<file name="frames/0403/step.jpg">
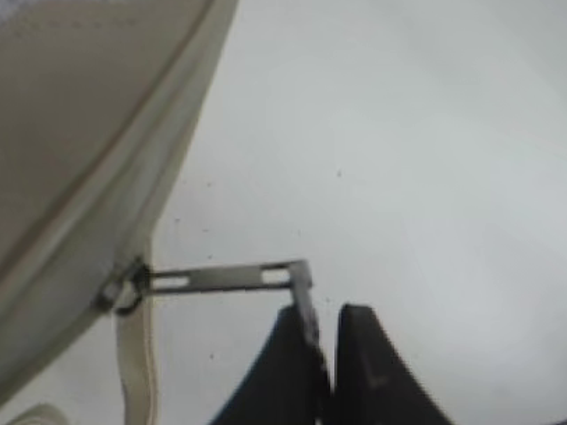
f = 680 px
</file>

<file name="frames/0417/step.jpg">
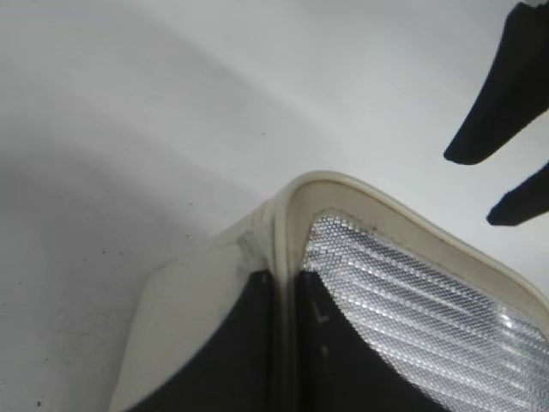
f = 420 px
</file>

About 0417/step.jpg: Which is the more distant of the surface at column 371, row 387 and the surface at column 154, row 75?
the surface at column 154, row 75
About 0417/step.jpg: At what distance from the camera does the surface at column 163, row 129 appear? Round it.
27 cm
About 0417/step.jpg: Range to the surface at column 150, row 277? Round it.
24 cm
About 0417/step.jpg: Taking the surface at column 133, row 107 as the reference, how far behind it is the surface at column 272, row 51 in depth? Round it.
6 cm
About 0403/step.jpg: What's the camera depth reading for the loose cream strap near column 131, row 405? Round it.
25 cm
